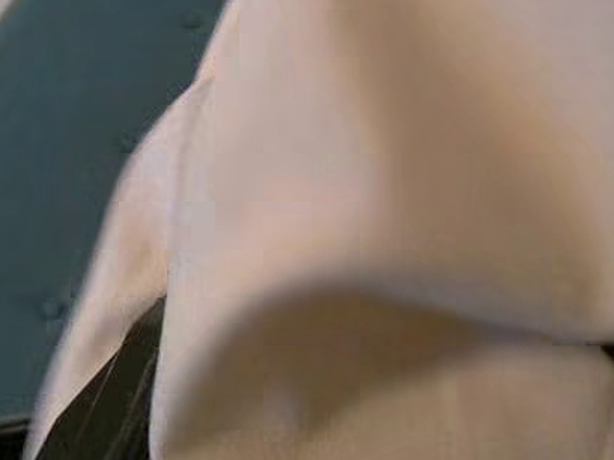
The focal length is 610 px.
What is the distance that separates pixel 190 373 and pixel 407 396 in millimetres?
25

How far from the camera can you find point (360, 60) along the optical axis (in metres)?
0.06

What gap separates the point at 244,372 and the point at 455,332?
0.082 ft

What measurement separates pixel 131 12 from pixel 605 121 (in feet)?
2.98

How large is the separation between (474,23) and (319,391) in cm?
4.5

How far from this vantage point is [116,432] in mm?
70

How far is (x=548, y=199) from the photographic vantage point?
6.4 centimetres

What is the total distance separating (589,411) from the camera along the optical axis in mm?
71

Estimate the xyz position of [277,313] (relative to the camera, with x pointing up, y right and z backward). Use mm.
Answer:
(-9, -3, -65)

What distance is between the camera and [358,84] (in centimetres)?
6.3

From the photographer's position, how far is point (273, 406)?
68 mm

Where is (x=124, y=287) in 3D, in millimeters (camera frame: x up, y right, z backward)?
(-10, -31, -107)

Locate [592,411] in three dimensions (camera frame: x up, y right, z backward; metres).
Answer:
(-0.022, 0.034, -0.071)

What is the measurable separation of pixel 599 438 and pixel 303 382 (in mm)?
37

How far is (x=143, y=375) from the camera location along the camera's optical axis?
2.94 inches

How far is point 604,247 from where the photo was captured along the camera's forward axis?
6.4 cm

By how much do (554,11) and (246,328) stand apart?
4.8 centimetres

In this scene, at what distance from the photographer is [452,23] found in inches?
2.61
